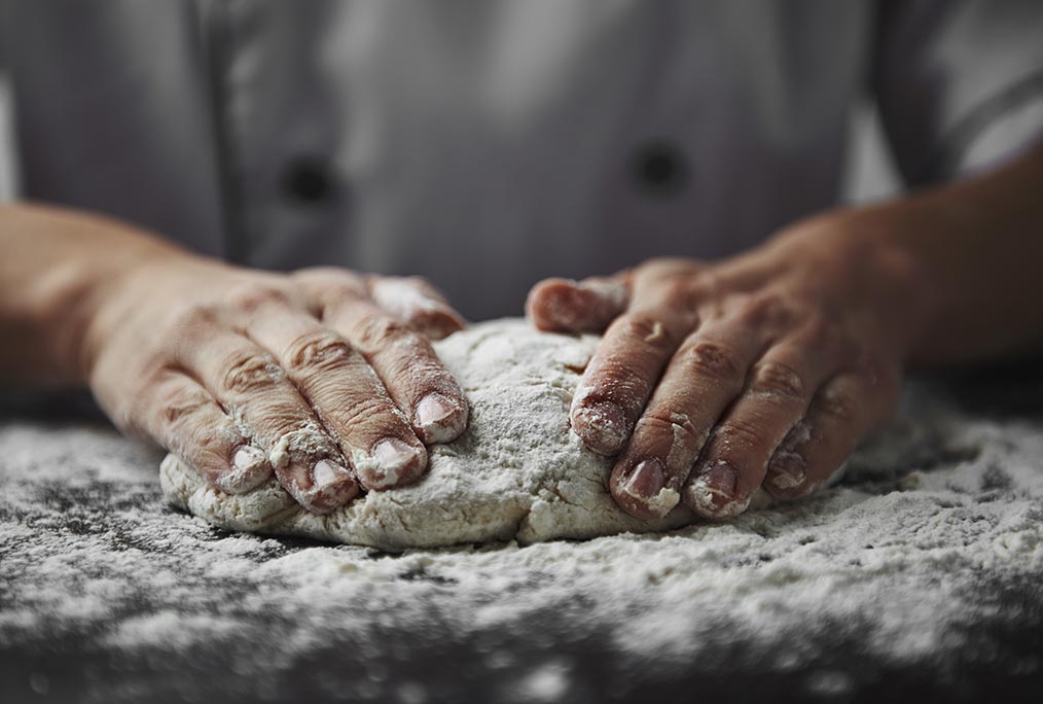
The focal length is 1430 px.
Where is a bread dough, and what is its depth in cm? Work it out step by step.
Position in the image: (464, 473)
Opposite edges: (172, 502), (573, 436)
Span in the image = √((573 − 172)² + (502 − 436)²) = 406 px
True span ≈ 16.5 cm
Depth = focal length × true span / span in the image = 1430 × 16.5 / 406 = 58.1 cm
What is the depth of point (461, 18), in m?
0.827
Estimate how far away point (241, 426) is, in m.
0.594
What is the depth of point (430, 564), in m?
0.555
